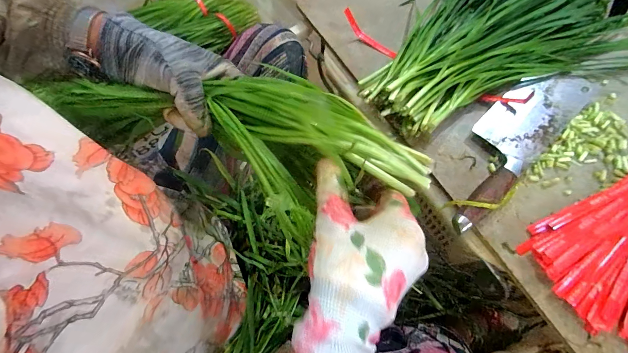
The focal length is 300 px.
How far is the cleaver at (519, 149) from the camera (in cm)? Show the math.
Opposite edges: (583, 78), (452, 222)
True size: about 26.5 cm
Size in pixels = sqrt((583 - 452)^2 + (222 - 78)^2) = 195 px
Depth = focal length * true size / size in pixels = 300 * 26.5 / 195 = 40.8 cm
